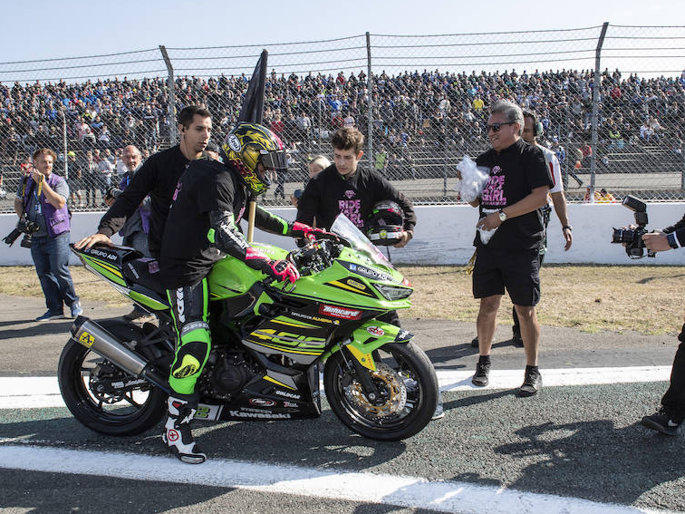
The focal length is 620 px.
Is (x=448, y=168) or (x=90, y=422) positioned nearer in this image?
(x=90, y=422)

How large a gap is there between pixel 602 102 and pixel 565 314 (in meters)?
4.19

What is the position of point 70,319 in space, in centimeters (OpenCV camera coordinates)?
(-299, 69, 691)

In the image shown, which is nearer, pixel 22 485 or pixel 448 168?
pixel 22 485

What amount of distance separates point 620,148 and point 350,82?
4.30m

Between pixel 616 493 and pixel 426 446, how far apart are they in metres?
1.02

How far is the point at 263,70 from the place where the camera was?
265 inches

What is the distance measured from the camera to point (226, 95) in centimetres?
1012

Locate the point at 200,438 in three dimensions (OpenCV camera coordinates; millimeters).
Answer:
(-858, 1098, 3791)

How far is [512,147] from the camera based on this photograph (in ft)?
14.8

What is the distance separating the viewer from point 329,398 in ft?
11.9

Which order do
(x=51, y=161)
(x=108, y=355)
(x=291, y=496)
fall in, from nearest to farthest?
(x=291, y=496)
(x=108, y=355)
(x=51, y=161)

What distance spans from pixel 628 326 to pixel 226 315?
4.32 m

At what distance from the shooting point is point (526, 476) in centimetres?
316

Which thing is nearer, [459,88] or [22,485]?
[22,485]

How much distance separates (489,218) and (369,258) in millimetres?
1212

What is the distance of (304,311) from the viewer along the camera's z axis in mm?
3446

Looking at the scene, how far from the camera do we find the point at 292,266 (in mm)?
3282

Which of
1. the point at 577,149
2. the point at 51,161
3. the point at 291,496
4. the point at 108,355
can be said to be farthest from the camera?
the point at 577,149

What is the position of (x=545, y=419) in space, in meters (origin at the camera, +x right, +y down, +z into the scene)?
(1.27, 1.02, 3.87)

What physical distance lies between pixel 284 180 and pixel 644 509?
808 cm

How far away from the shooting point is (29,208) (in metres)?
6.85

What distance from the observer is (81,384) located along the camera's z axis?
3.92 m
